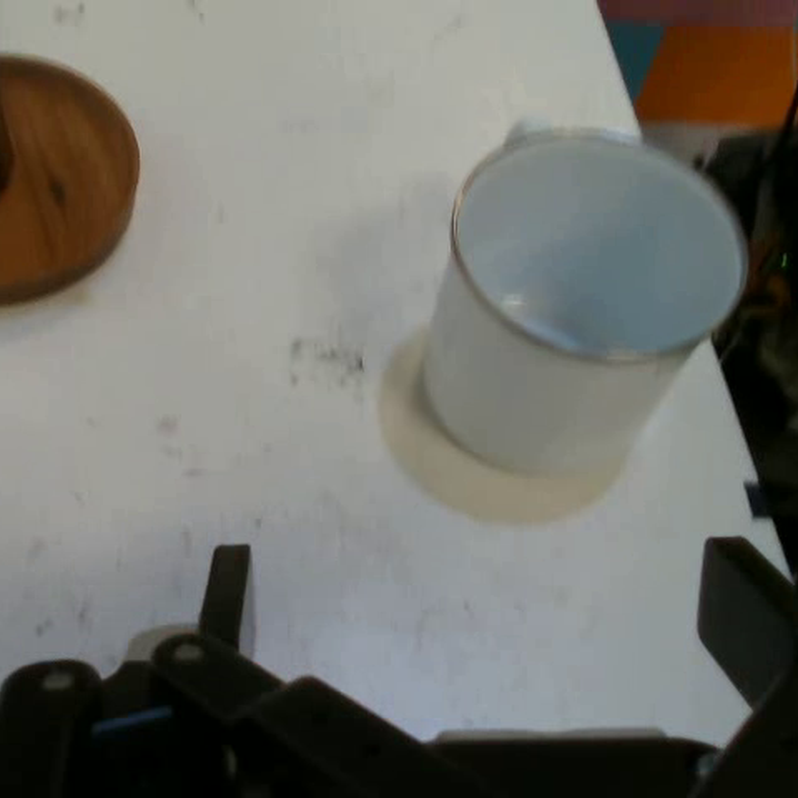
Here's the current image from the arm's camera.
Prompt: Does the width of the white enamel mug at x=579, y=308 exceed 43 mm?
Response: yes

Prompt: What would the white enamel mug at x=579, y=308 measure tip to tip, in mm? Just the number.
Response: 139

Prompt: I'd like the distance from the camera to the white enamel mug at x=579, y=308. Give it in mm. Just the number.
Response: 460

